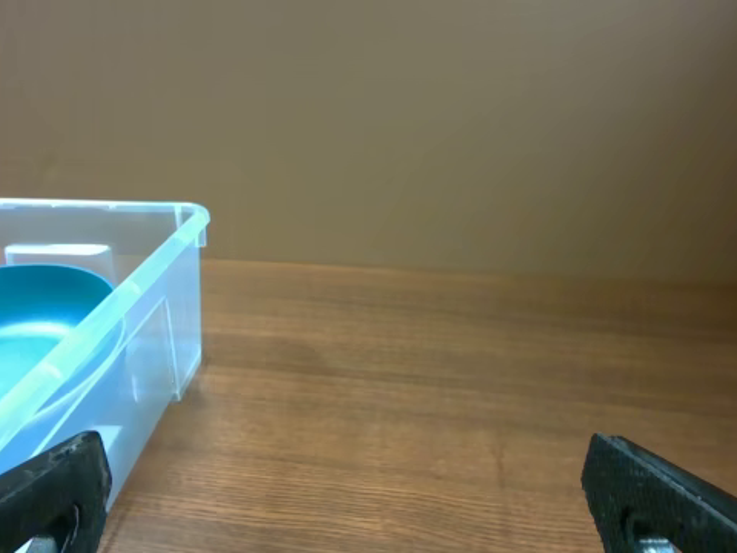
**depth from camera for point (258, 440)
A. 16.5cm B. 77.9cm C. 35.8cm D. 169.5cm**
C

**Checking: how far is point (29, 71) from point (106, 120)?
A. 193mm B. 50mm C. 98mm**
C

